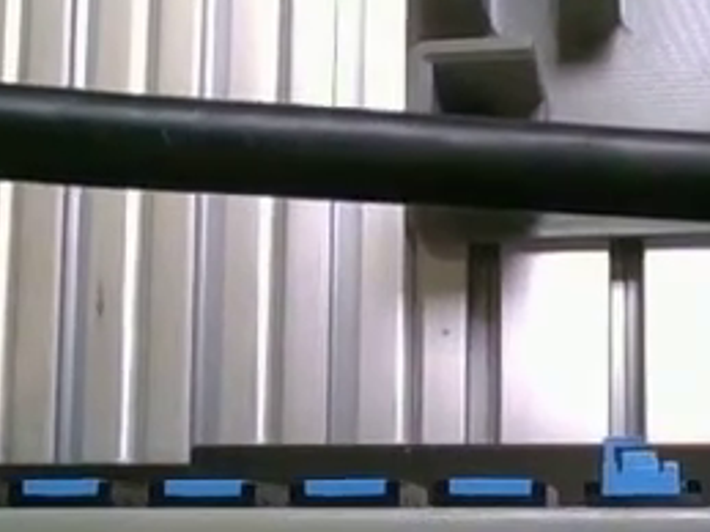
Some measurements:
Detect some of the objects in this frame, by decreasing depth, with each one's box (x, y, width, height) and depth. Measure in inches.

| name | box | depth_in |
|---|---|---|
| light blue plastic object | [600, 436, 83, 63] | 6.1 |
| blue plastic clip | [151, 477, 104, 28] | 5.8 |
| blue plastic clip | [430, 477, 126, 30] | 5.6 |

